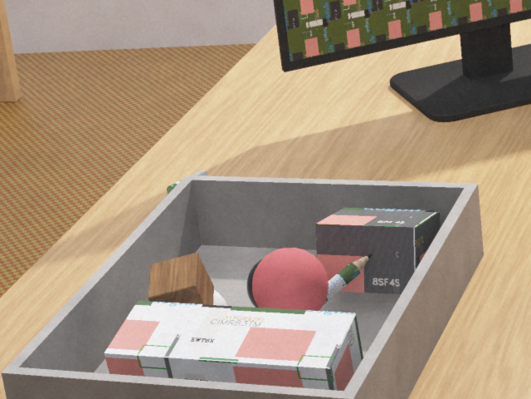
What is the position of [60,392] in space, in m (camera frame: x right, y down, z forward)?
(-0.164, 0.155, 1.416)

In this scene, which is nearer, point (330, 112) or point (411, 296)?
point (411, 296)

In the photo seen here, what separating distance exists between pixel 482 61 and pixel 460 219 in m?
0.535

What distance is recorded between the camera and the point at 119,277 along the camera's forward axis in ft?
5.266

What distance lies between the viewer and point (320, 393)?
133.5 centimetres

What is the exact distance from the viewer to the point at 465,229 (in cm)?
162.0

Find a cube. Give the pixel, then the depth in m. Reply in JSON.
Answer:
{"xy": [181, 281], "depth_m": 1.503}

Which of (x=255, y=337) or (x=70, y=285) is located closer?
(x=255, y=337)

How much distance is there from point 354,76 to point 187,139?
0.831ft

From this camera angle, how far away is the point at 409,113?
6.751 ft

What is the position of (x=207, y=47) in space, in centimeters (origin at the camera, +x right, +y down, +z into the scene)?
(-14.9, -38.5, 448.0)

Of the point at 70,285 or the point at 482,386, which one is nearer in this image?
the point at 482,386

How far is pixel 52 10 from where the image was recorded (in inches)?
179.25

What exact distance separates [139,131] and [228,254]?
2254 mm

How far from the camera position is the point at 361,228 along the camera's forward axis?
5.208 feet

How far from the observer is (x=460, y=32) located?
2.069m

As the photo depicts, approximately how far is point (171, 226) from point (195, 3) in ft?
9.168

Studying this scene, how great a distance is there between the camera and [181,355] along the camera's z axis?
1425 mm
